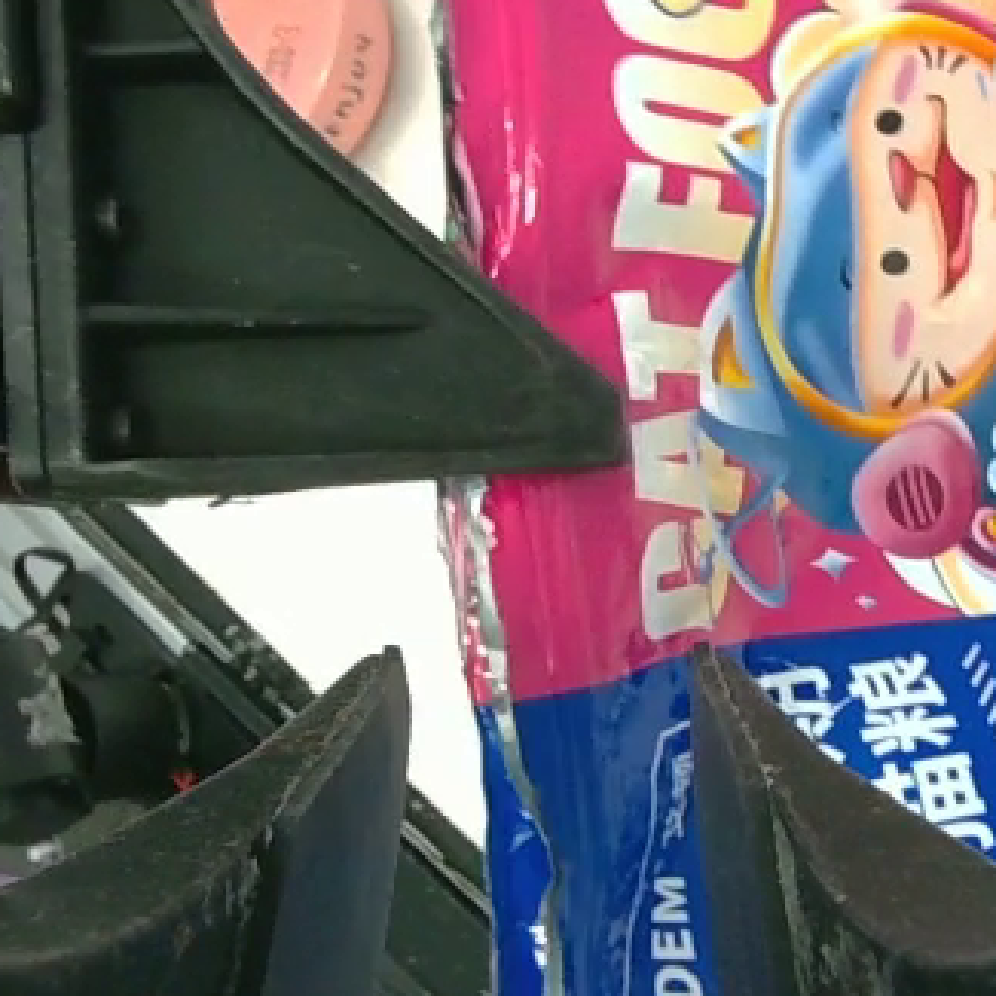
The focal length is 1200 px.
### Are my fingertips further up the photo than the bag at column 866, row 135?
No.

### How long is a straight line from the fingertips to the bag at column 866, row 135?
Around 12.8 centimetres.

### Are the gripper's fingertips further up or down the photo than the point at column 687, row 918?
Up.

